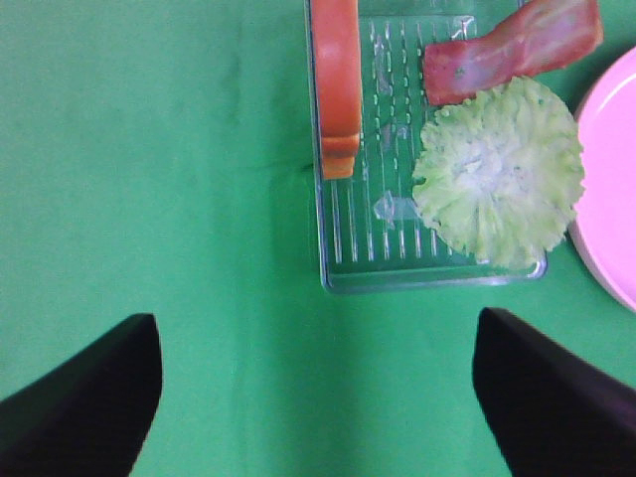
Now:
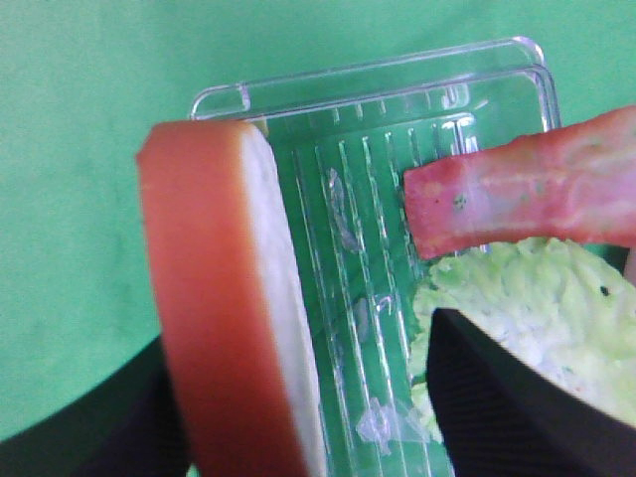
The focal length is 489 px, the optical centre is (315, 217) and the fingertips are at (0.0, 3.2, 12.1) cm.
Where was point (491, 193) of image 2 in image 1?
[481, 66]
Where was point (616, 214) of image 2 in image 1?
[550, 50]
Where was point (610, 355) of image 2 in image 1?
[542, 144]
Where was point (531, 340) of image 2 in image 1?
[496, 155]
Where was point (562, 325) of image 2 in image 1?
[516, 137]
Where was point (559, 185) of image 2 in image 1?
[521, 43]
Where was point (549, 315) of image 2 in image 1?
[508, 133]
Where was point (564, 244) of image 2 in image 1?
[520, 79]
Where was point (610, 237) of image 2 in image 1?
[545, 66]
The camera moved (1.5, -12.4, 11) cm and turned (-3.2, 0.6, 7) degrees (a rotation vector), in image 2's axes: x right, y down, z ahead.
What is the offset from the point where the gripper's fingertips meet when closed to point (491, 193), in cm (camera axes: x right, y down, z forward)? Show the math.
Same point in image 1: (481, 66)
Lens distortion: small
With the camera's turn undone = (481, 66) rotated by (3.2, -0.6, -7) degrees = (457, 17)
Shift in y = 17 - 193 = -176 px
Pixels from centre = 17 - 217 = -200 px
Depth = (focal length * move down - pixels from centre * move ahead) / shift = (489 * (-12.4) - (-200) * 11) / (-176) = (-6063.6 - (-2200)) / (-176) = -3863.6 / (-176) = 22.0 cm
Right of the camera = (x - centre x) * depth / focal length = (491 - 315) * 22.0 / 489 = 7.9 cm
Down from the camera = (y - centre y) * depth / focal length = (193 - 217) * 22.0 / 489 = -1.1 cm
Offset = (right, down, depth) - fingertips = (7.9, -1.1, 22.0) - (0.0, 3.2, 12.1) = (7.9, -4.3, 9.9) cm
Between the fingers? no
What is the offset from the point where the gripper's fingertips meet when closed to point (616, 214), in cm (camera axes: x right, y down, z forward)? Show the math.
Same point in image 1: (550, 50)
Lens distortion: small
With the camera's turn undone = (550, 50) rotated by (3.2, -0.6, -7) degrees = (525, -8)
Shift in y = -8 - 214 = -222 px
Pixels from centre = -8 - 217 = -225 px
Depth = (focal length * move down - pixels from centre * move ahead) / shift = (489 * (-12.4) - (-225) * 11) / (-222) = (-6063.6 - (-2475)) / (-222) = -3588.6 / (-222) = 16.2 cm
Right of the camera = (x - centre x) * depth / focal length = (616 - 315) * 16.2 / 489 = 10.0 cm
Down from the camera = (y - centre y) * depth / focal length = (214 - 217) * 16.2 / 489 = -0.1 cm
Offset = (right, down, depth) - fingertips = (10.0, -0.1, 16.2) - (0.0, 3.2, 12.1) = (10.0, -3.3, 4.1) cm
Between the fingers? no
